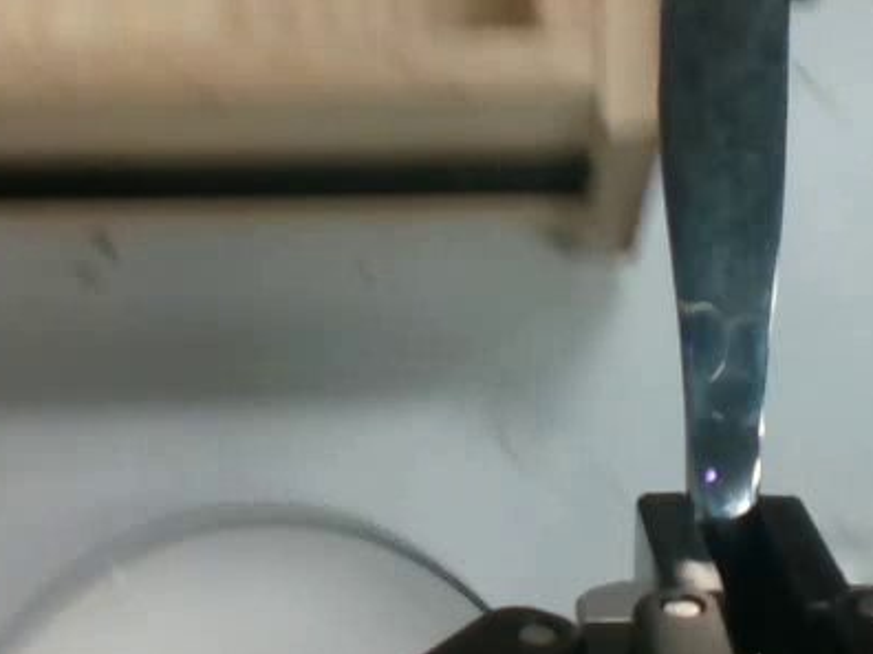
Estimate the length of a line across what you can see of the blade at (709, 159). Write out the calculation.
Real size ≈ 1.6 cm
Edge pixels: (662, 159), (783, 159)
Apparent size = 783 − 662 = 121 px
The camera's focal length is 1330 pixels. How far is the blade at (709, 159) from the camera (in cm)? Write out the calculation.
Distance from the camera = focal length × real size / apparent size = 1330 × 1.6 / 121 = 17.6 cm
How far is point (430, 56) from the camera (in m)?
0.317
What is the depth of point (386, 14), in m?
0.447
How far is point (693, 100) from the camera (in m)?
0.175
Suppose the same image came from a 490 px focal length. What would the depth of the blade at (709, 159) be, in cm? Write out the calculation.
Distance from the camera = focal length × real size / apparent size = 490 × 1.6 / 121 = 6.5 cm
